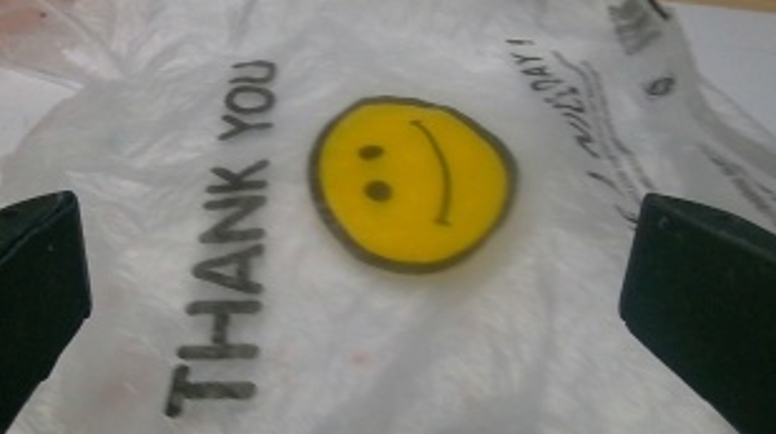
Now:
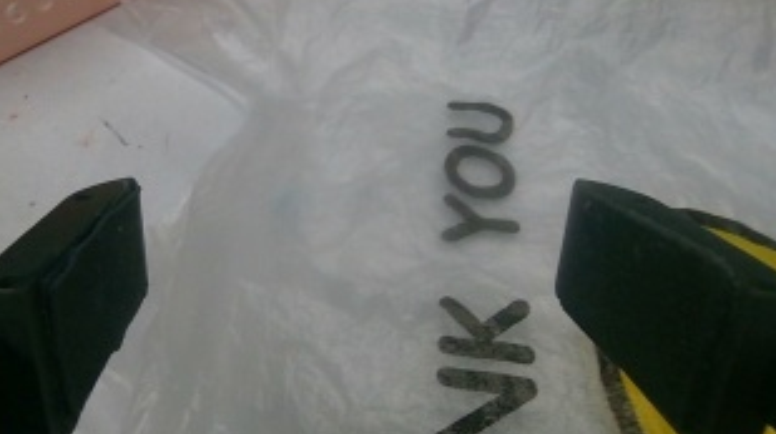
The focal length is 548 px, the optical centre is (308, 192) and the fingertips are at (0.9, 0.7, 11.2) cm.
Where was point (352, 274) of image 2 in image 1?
[152, 164]
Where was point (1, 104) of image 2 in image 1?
out of view
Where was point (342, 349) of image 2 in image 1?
[141, 203]
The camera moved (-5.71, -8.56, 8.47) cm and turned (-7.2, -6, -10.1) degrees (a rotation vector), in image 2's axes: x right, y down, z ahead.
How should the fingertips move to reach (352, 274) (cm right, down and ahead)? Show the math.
Match in image 1: (152, 164)
Lens distortion: small
Corrected for the turn = (152, 164) rotated by (7.2, 6, 10.1) degrees = (223, 74)
Shift in y = 74 - 274 = -200 px
Pixels from centre = 74 - 192 = -118 px
Depth = (focal length · move down - pixels from centre · move ahead) / shift = (548 · (-8.56) - (-118) · 8.47) / (-200) = (-4690.88 - (-999.46)) / (-200) = -3691.42 / (-200) = 18.5 cm
Right of the camera = (x - centre x) · depth / focal length = (352 - 308) · 18.5 / 548 = 1.5 cm
Down from the camera = (y - centre y) · depth / focal length = (274 - 192) · 18.5 / 548 = 2.8 cm
From the fingertips = (right, down, depth) - fingertips = (1.5, 2.8, 18.5) - (0.9, 0.7, 11.2) = (0.6, 2.1, 7.3) cm
Would the fingertips close on that exact spot? no
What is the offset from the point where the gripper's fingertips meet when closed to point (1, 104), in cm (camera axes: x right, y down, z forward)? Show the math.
Match in image 1: out of view, so can't triangulate
Estimated depth ≈ 25.9 cm
Right of the camera = (x - centre x) · depth / focal length = (1 - 308) · 25.9 / 548 = -14.5 cm
Down from the camera = (y - centre y) · depth / focal length = (104 - 192) · 25.9 / 548 = -4.2 cm
From the fingertips = (right, down, depth) - fingertips = (-14.5, -4.2, 25.9) - (0.9, 0.7, 11.2) = (-15.4, -4.9, 14.7) cm
Would the fingertips close on that exact spot? no
